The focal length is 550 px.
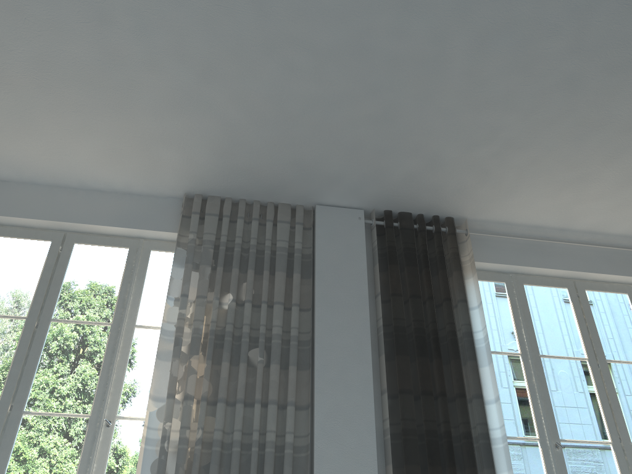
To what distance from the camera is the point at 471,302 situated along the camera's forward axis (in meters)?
4.04

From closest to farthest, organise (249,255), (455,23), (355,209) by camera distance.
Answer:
(455,23), (249,255), (355,209)

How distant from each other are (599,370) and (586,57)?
2.30 metres

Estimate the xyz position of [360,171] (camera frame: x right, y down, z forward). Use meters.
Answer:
(0.31, -0.51, 3.89)

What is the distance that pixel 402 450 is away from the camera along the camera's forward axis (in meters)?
3.34

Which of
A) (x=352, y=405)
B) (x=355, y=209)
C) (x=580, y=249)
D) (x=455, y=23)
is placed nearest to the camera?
(x=455, y=23)

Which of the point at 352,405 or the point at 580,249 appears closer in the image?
the point at 352,405

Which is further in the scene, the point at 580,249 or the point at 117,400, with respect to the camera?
the point at 580,249

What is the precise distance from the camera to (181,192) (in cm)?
410

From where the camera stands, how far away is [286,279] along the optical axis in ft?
12.7

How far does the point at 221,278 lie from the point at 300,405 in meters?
1.01

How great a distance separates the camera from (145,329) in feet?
12.0

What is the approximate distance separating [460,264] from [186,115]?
7.29ft

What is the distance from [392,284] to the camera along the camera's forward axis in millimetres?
3889

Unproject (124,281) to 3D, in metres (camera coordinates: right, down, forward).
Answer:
(-1.33, 0.26, 3.81)

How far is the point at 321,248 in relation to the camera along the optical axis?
3.97 meters

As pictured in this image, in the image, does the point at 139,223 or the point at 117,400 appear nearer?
the point at 117,400

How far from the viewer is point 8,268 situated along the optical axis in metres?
3.73

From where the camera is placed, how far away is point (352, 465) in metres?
3.17

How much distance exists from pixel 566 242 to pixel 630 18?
1.98 m

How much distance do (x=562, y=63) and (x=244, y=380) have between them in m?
2.63

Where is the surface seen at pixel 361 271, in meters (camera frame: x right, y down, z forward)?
(0.32, 0.20, 3.92)

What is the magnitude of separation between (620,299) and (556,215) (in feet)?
2.97
